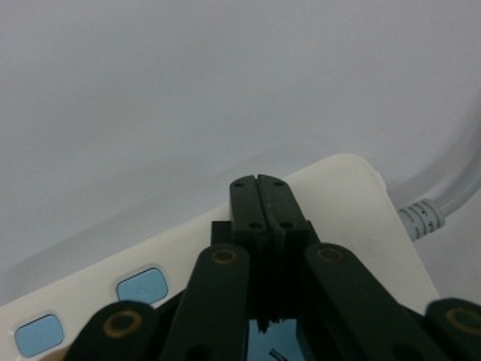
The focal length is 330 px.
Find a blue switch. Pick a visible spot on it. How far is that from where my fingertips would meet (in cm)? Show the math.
Where the fingertips would meet: pixel (257, 202), depth ~ 11.4 cm
Blue switch: pixel (41, 334), depth ~ 11.8 cm
Forward = object depth - fingertip depth = 11.8 - 11.4 = 0.4 cm
Right of the fingertips ~ -7.8 cm
Down from the fingertips ~ 4.9 cm
Distance = sqrt(forward**2 + right**2 + down**2) = sqrt(0.4**2 + (-7.8)**2 + 4.9**2) = 9.2 cm
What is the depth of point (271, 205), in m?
0.086
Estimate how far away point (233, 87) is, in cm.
15.2
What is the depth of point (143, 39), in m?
0.158
